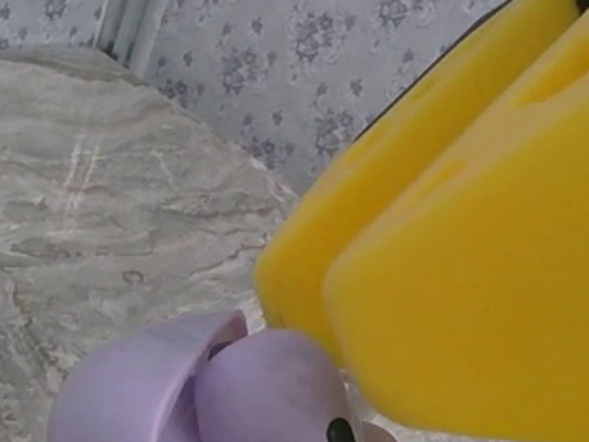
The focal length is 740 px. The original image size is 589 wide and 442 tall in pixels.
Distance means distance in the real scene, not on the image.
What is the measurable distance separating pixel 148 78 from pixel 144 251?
37.3cm

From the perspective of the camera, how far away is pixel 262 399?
7.2 cm

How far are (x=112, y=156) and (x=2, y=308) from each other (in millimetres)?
205

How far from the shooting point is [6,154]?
488 mm

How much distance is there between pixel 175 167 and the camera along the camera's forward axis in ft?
1.878

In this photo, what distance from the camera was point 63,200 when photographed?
1.543 ft

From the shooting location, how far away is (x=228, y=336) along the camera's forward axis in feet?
0.277

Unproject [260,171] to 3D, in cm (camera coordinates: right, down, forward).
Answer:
(-2.9, -4.1, 63.4)

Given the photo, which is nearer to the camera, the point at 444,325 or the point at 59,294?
the point at 444,325

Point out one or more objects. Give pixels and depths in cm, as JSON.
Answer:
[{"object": "lilac earbud", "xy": [271, 397], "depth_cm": 7.3}]

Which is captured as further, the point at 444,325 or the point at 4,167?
the point at 4,167

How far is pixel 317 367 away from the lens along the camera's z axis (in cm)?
7.5

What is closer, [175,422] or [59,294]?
[175,422]

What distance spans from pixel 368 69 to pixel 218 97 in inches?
6.42

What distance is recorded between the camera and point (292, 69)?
0.700 metres

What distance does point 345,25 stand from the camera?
2.182ft

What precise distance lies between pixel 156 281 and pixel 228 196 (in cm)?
14.6

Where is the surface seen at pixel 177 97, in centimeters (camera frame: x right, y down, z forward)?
(-12.2, -12.6, 77.7)
